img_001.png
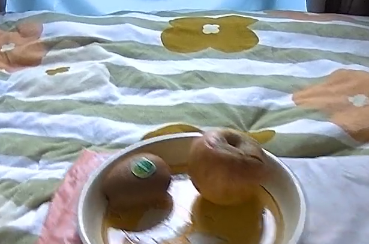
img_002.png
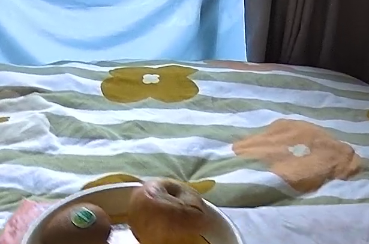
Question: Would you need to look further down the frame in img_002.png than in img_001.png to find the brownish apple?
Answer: Yes.

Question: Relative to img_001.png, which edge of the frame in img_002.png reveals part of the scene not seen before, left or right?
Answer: Right.

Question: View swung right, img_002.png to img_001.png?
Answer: No.

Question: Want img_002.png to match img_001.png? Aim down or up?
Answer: Down.

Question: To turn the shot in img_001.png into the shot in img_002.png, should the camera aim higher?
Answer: Yes.

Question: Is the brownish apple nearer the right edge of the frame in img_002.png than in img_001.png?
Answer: No.

